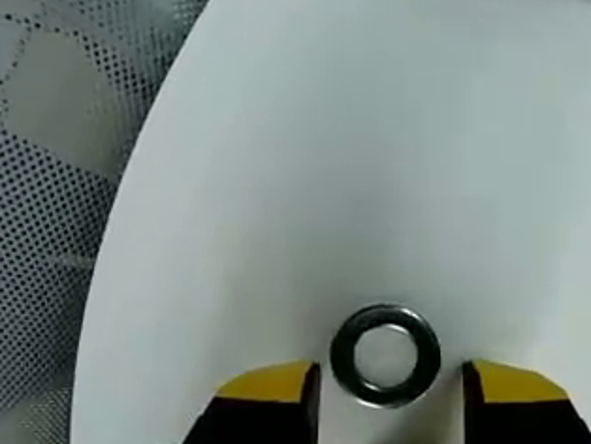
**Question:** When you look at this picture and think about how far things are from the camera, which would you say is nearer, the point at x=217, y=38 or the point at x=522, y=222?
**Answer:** The point at x=522, y=222.

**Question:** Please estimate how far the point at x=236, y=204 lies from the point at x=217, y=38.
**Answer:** 2.9 inches.

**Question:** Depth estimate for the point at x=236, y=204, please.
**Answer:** 5.7 inches.

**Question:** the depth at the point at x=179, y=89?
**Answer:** 6.3 inches.

